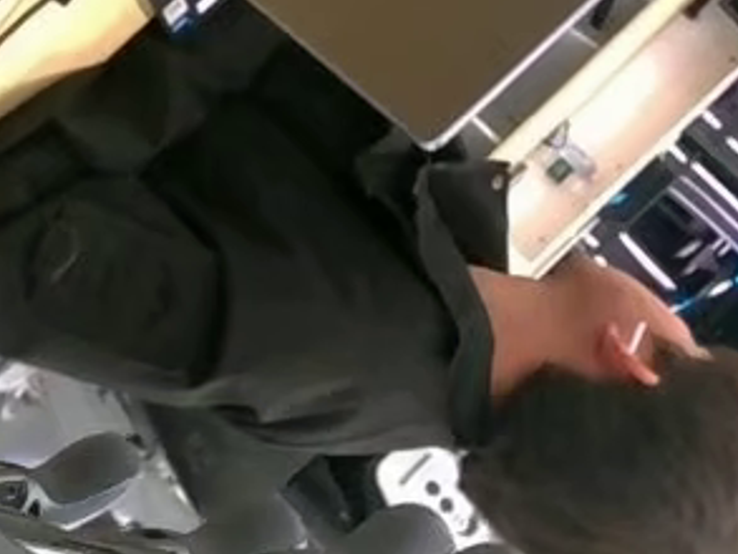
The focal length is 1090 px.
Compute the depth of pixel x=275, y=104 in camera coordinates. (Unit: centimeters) I'd say 74.8 centimeters.
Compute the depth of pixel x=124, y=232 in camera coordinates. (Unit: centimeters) I'd say 65.3 centimeters.
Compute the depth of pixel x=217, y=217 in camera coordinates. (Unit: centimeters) I'd say 69.8 centimeters.
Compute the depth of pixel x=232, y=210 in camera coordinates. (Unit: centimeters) I'd say 70.0 centimeters.
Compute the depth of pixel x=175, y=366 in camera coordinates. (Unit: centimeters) I'd say 66.3 centimeters.
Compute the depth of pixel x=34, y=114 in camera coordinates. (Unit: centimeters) I'd say 64.3 centimeters.
